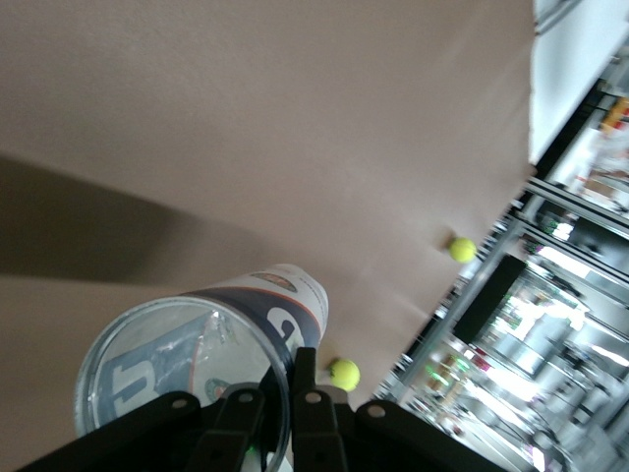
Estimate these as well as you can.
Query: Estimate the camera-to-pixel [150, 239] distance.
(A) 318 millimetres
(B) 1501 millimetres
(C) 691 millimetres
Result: A
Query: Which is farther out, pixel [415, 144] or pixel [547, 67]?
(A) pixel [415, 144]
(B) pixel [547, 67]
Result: B
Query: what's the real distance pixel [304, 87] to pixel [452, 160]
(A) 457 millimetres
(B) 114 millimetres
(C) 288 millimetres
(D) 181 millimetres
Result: A
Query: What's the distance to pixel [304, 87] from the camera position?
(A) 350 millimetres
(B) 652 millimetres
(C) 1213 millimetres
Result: A
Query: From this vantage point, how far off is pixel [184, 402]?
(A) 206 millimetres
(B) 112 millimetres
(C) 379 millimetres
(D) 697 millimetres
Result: B
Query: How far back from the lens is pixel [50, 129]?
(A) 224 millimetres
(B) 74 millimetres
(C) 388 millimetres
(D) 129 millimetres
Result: A
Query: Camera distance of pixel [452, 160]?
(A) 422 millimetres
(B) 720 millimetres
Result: B
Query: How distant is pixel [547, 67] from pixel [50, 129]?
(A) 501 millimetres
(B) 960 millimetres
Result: B
